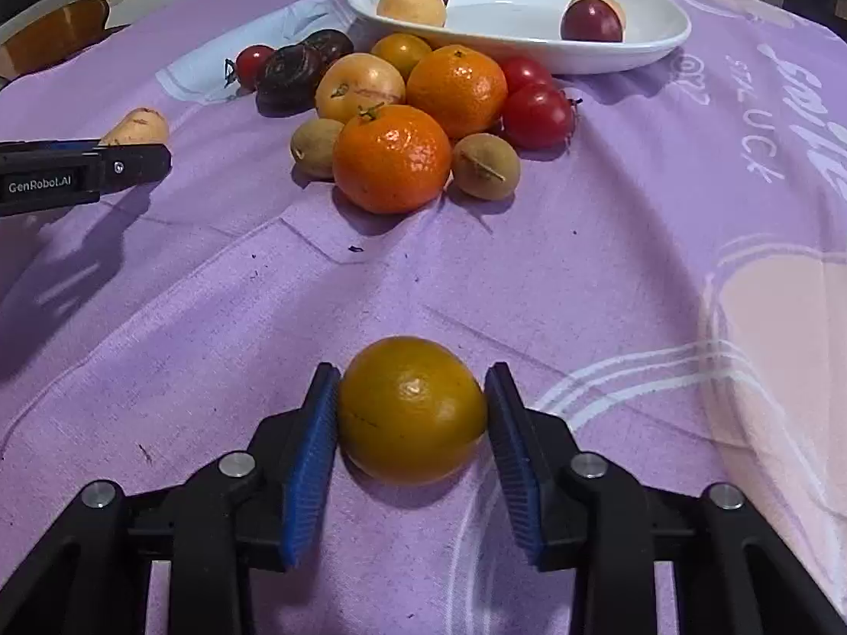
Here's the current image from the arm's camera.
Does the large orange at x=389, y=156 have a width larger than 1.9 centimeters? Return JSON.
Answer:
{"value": true}
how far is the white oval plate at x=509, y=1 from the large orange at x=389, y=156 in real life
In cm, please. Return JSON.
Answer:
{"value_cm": 28.4}
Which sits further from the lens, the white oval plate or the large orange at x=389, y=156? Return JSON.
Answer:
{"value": "white oval plate"}
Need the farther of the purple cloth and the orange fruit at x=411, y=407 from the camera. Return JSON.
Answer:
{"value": "purple cloth"}
